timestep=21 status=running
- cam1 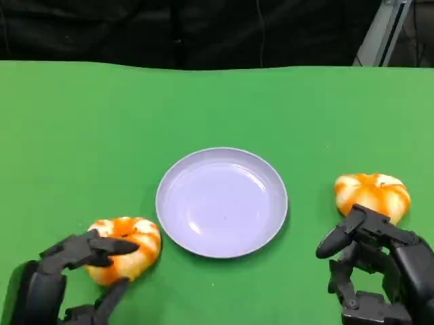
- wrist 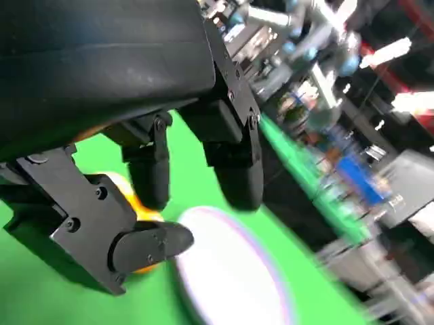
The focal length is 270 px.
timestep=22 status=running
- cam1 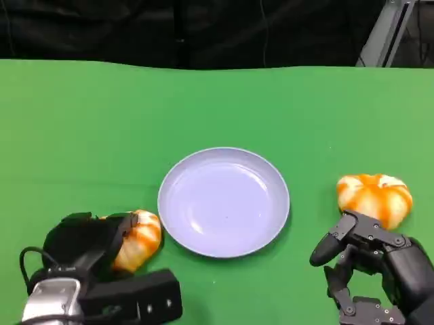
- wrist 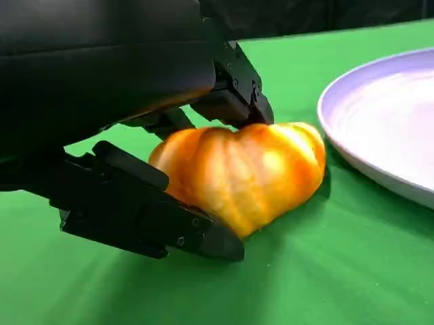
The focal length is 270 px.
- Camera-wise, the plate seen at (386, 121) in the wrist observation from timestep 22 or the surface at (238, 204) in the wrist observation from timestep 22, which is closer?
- the surface at (238, 204) in the wrist observation from timestep 22
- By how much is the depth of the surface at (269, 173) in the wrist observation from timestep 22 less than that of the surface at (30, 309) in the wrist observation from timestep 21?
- 3.9cm
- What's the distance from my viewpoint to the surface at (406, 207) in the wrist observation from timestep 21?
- around 116.1cm
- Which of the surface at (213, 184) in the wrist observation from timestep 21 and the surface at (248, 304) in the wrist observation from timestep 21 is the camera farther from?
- the surface at (213, 184) in the wrist observation from timestep 21
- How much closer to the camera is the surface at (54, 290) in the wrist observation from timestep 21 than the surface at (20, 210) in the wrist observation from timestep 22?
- 2.8cm
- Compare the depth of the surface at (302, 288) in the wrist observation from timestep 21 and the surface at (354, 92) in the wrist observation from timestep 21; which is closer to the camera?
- the surface at (302, 288) in the wrist observation from timestep 21
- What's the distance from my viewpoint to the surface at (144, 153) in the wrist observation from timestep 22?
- around 24.5cm
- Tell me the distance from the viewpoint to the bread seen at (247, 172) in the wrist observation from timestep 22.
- around 12.4cm
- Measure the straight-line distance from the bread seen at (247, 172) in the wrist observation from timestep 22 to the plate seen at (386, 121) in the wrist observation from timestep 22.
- around 13.0cm
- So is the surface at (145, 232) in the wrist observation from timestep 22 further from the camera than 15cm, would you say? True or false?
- false
